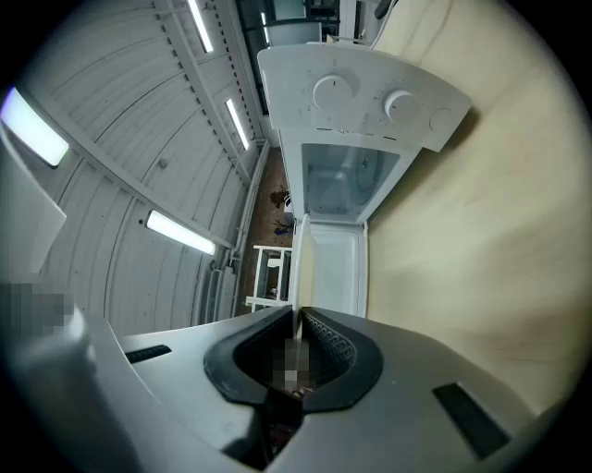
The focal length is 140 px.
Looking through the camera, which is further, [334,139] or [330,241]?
[330,241]

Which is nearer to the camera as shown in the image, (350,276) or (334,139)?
(334,139)

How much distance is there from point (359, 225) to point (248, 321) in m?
0.459

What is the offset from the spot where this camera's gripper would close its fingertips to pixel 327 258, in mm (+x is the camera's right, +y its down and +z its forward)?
(103, 16, 324)

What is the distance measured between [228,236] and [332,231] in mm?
3156

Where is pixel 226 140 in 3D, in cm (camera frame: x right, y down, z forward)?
(-154.2, -207.4, 249.3)

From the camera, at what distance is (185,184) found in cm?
185.0

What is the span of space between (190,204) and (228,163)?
1445 millimetres

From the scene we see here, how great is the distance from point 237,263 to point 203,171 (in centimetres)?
200.6

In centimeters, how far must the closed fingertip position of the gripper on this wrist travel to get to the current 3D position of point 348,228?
40.0

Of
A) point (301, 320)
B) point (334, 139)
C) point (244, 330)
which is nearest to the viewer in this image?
point (244, 330)

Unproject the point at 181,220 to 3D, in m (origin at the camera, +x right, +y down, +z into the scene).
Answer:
(-1.668, -0.233, 1.678)

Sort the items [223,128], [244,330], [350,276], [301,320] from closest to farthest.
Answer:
1. [244,330]
2. [301,320]
3. [350,276]
4. [223,128]

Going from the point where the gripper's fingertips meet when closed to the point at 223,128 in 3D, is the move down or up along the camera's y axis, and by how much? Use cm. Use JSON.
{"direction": "up", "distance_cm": 224.9}

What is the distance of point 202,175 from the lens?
2.183 m

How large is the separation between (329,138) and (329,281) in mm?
366

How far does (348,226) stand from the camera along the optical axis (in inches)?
18.00

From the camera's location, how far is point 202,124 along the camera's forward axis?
1.867 metres

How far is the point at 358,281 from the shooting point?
401 mm

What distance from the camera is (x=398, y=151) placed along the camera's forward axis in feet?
0.594

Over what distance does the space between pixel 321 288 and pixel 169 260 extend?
2.299 m

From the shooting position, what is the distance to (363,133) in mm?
163

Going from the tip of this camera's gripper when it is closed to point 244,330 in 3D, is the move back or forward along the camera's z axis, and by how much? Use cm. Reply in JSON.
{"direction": "back", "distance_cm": 4.3}

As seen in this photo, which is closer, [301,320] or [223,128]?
[301,320]

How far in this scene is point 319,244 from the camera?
1.466 ft

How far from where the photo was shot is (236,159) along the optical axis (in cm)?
295.6

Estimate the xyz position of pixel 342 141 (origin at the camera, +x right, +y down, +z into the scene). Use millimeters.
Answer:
(69, -144, 183)
